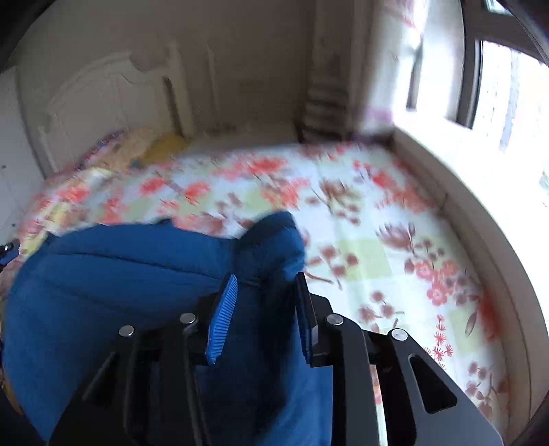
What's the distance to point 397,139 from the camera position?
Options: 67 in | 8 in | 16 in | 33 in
16 in
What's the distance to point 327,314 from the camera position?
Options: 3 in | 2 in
3 in
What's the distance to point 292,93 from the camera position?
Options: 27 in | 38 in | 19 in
38 in
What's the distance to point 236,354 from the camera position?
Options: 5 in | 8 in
5 in
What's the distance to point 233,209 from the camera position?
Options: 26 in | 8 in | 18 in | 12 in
12 in
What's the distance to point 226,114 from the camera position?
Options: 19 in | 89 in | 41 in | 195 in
41 in
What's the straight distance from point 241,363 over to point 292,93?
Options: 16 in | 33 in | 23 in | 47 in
47 in
